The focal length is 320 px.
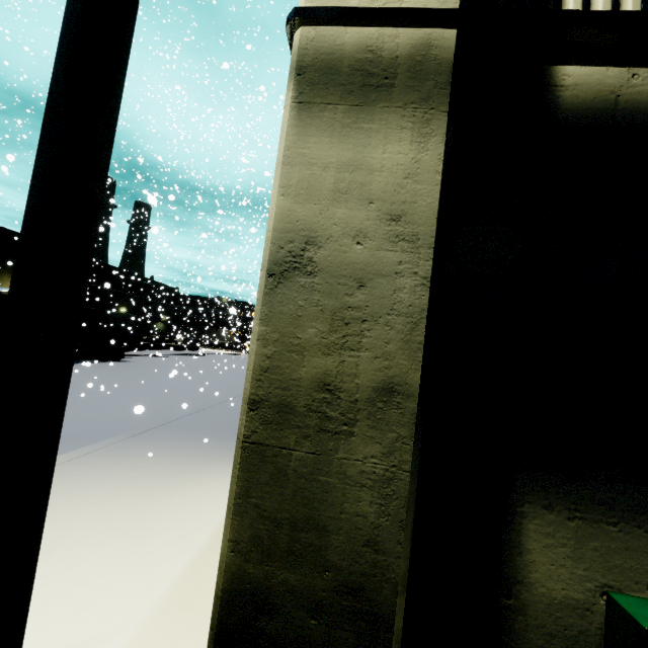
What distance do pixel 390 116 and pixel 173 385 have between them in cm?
1977

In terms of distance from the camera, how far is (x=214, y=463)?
24.6 feet

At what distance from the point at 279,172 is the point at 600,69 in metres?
2.03

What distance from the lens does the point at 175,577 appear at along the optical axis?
12.7 ft

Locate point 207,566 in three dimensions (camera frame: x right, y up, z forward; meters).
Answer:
(-1.49, -3.09, 4.13)

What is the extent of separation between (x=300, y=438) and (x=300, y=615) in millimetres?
877

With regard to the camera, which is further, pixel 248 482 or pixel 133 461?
pixel 133 461

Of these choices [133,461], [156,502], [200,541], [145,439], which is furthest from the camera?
[145,439]

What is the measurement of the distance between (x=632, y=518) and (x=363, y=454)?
1.49 m

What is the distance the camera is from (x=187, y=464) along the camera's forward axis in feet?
23.8

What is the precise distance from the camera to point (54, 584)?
3.56 meters

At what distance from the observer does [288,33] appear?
200cm

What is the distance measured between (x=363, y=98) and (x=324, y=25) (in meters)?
0.53

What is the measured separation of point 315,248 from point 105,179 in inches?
40.2

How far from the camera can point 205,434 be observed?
31.2 ft

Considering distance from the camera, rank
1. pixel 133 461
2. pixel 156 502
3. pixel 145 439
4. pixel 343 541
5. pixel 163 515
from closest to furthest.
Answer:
pixel 343 541
pixel 163 515
pixel 156 502
pixel 133 461
pixel 145 439

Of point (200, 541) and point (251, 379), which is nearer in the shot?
point (251, 379)

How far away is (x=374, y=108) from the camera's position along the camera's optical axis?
1.85 metres

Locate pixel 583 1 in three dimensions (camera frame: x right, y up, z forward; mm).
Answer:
(1600, 1987, 1996)

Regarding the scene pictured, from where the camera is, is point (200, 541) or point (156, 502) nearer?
point (200, 541)

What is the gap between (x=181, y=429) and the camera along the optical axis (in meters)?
9.71

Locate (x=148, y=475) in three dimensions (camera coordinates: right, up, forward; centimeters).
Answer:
(-351, -302, 647)

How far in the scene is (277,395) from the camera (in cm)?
176
